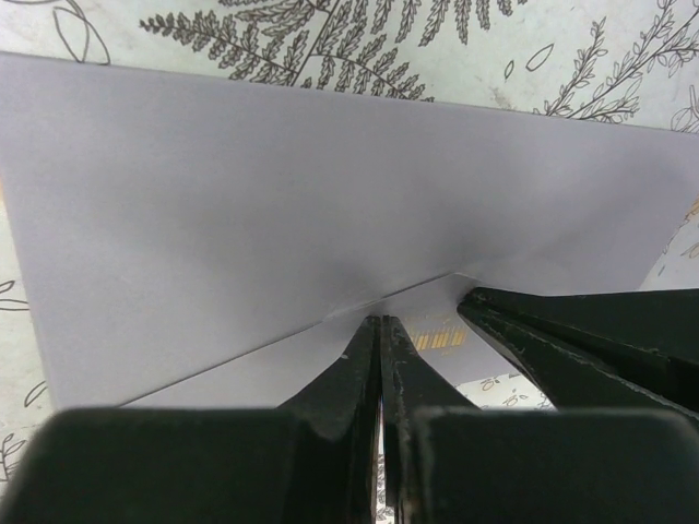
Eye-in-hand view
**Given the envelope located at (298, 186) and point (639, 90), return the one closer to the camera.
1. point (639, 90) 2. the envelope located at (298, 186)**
2

